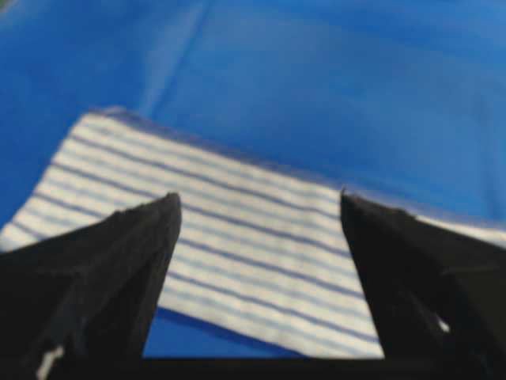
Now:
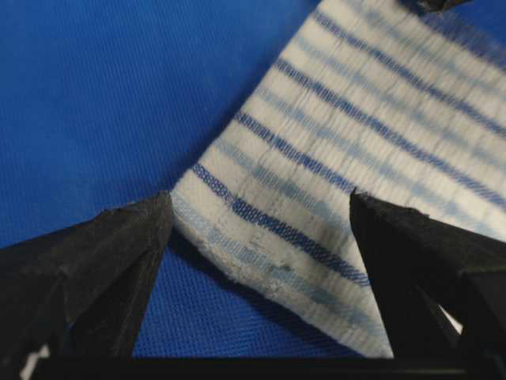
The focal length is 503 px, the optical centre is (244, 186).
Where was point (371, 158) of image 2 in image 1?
[108, 198]
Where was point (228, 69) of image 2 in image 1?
[28, 173]
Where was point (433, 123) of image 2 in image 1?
[139, 175]
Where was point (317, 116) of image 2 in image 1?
[77, 185]
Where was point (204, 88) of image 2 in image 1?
[16, 185]
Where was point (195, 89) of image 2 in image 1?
[11, 187]
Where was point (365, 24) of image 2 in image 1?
[100, 135]
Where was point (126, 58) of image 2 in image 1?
out of view
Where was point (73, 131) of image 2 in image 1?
out of view
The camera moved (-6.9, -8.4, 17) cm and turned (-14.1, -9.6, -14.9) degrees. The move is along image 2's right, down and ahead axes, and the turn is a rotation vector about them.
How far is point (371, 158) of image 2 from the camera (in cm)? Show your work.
Same point in image 1: (108, 198)
Lens distortion: small
Corrected for the turn = (108, 198) rotated by (14.1, 9.6, 14.9) degrees = (210, 50)
Disparity in x = 210 − 371 = -161 px
Pixels from centre = 210 − 244 = -34 px
Depth = (focal length × move right − pixels from centre × move ahead) ÷ disparity = (503 × (-6.9) − (-34) × 17) ÷ (-161) = (-3470.7 − (-578)) ÷ (-161) = -2892.7 ÷ (-161) = 18.0 cm
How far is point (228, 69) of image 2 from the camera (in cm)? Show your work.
Same point in image 1: (28, 173)
Lens distortion: small
Corrected for the turn = (28, 173) rotated by (14.1, 9.6, 14.9) degrees = (140, 6)
Disparity in x = 140 − 228 = -88 px
Pixels from centre = 140 − 244 = -104 px
Depth = (focal length × move right − pixels from centre × move ahead) ÷ disparity = (503 × (-6.9) − (-104) × 17) ÷ (-88) = (-3470.7 − (-1768)) ÷ (-88) = -1702.7 ÷ (-88) = 19.3 cm
